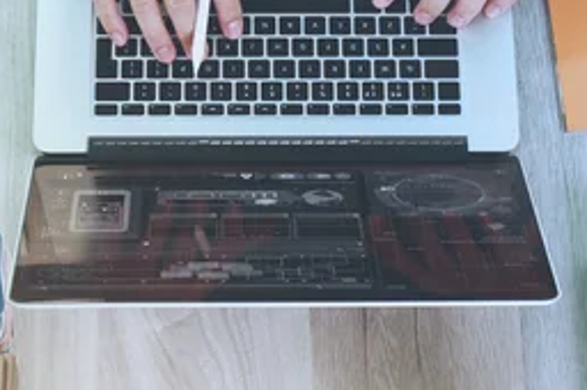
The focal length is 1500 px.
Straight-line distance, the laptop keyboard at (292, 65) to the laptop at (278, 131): 5.3 cm.
